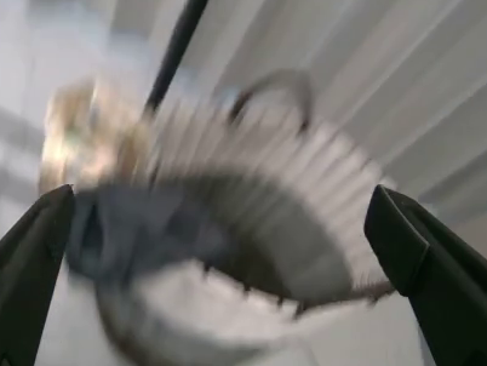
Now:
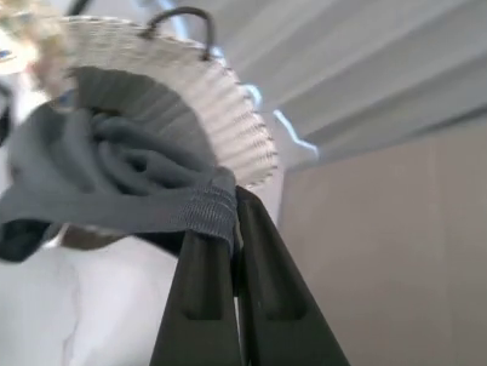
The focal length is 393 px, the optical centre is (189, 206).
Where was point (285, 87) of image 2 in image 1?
[376, 160]
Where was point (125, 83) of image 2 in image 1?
[214, 179]
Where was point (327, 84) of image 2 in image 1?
[426, 145]
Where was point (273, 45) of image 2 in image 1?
[353, 119]
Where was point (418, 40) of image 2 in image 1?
out of view
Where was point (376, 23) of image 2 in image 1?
[470, 66]
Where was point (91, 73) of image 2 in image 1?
[177, 174]
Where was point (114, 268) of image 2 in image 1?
out of view
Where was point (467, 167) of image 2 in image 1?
out of view
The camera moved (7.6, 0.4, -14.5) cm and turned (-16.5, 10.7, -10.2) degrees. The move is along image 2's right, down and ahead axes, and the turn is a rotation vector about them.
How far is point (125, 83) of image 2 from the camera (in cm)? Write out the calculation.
In image 1: (214, 179)
Lens distortion: small
With the camera's turn undone = (214, 179) rotated by (16.5, -10.7, 10.2) degrees = (155, 58)
Shift in x = 155 - 125 = 30 px
Pixels from centre = 155 - 189 = -34 px
Depth = (focal length × move right - pixels from centre × move ahead) / shift = (393 × 7.6 - (-34) × (-14.5)) / 30 = (2986.8 - 493) / 30 = 2493.8 / 30 = 83.1 cm
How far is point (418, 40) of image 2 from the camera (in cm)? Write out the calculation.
In image 1: out of view, so can't triangulate
Depth ≈ 120.1 cm
